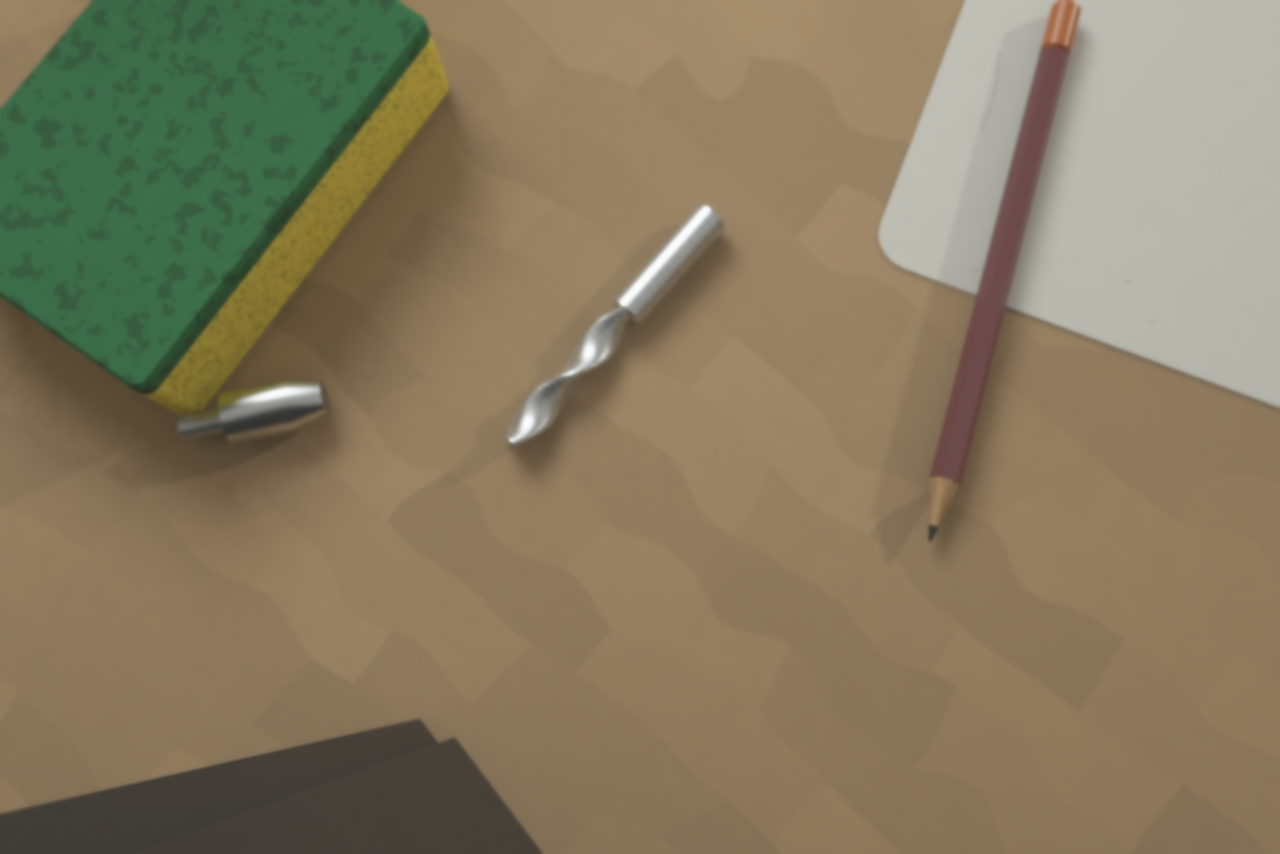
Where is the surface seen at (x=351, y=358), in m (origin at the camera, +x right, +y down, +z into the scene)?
(-0.066, -0.016, 0.268)

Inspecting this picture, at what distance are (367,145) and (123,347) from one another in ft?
0.223

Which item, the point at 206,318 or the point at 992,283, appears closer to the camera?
the point at 206,318

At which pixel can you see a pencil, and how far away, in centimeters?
(1001,260), 26.4 centimeters

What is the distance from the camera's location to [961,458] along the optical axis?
255 millimetres

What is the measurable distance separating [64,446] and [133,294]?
48mm

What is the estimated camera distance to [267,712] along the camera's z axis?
252 mm

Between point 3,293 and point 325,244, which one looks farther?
point 325,244

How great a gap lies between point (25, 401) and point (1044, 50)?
0.823 feet

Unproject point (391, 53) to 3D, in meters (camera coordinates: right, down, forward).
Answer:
(-0.053, -0.080, 0.250)

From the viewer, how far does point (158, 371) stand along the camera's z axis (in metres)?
0.237

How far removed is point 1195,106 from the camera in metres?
0.278

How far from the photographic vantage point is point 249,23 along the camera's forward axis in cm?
25.2

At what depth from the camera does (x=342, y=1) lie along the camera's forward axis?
25.3 cm

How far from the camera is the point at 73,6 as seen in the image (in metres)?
0.287

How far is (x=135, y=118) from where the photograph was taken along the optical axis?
24.8 centimetres

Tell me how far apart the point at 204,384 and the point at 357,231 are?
1.97 inches
